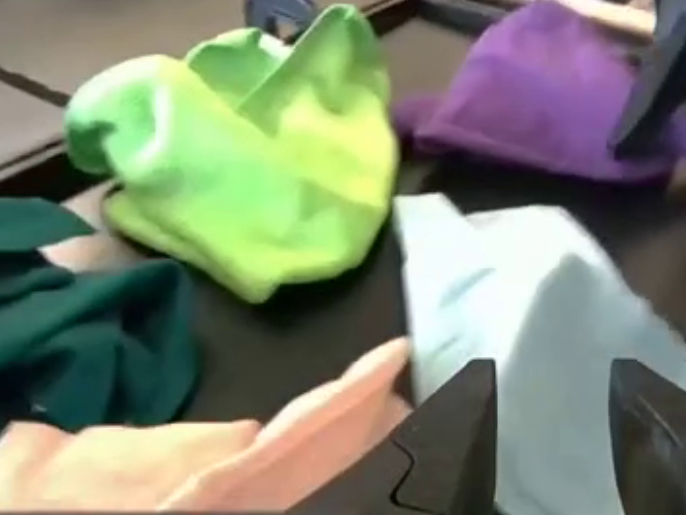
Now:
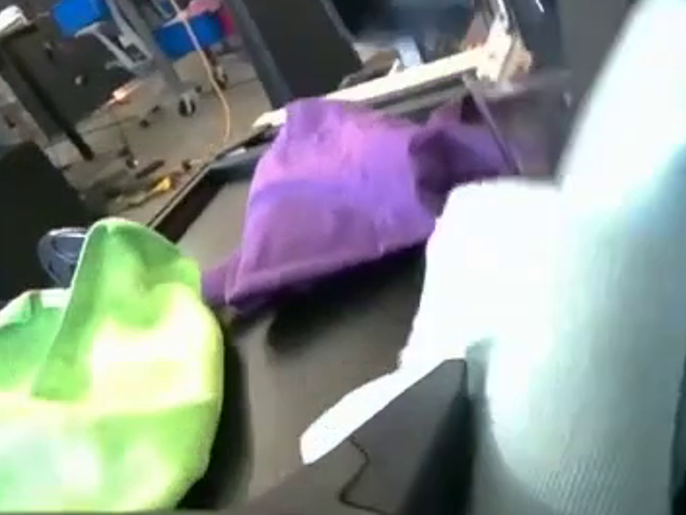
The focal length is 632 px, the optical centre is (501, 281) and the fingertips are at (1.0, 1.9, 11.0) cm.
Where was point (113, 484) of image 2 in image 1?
[296, 235]
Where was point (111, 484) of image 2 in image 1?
[295, 235]
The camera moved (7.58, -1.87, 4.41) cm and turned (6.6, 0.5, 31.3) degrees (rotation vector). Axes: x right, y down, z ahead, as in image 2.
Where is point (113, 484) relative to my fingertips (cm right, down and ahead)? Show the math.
Match in image 1: (296, 235)
Lens distortion: small
With the camera's turn undone = (296, 235) rotated by (-6.6, -0.5, -31.3) degrees = (314, 420)
Parallax in x = 314 - 113 = 201 px
Pixels from centre = 314 - 501 = -187 px
Depth = (focal length × move right - pixels from centre × move ahead) / parallax = (632 × 7.58 - (-187) × 4.41) / 201 = (4790.56 - (-824.67)) / 201 = 5615.23 / 201 = 27.9 cm
Right of the camera ≈ -17.3 cm
Down from the camera ≈ 9.1 cm
Offset = (right, down, depth) - fingertips = (-17.3, 9.1, 27.9) - (1.0, 1.9, 11.0) = (-18.3, 7.2, 16.9) cm
Is that point where the fingertips would close? no
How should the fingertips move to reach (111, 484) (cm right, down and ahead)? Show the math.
Match in image 1: (295, 235)
Lens distortion: small
With the camera's turn undone = (295, 235) rotated by (-6.6, -0.5, -31.3) degrees = (313, 421)
Parallax in x = 313 - 111 = 202 px
Pixels from centre = 313 - 501 = -188 px
Depth = (focal length × move right - pixels from centre × move ahead) / parallax = (632 × 7.58 - (-188) × 4.41) / 202 = (4790.56 - (-829.08)) / 202 = 5619.64 / 202 = 27.8 cm
Right of the camera ≈ -17.4 cm
Down from the camera ≈ 9.1 cm
Offset = (right, down, depth) - fingertips = (-17.4, 9.1, 27.8) - (1.0, 1.9, 11.0) = (-18.4, 7.2, 16.8) cm
Is that point where the fingertips would close? no
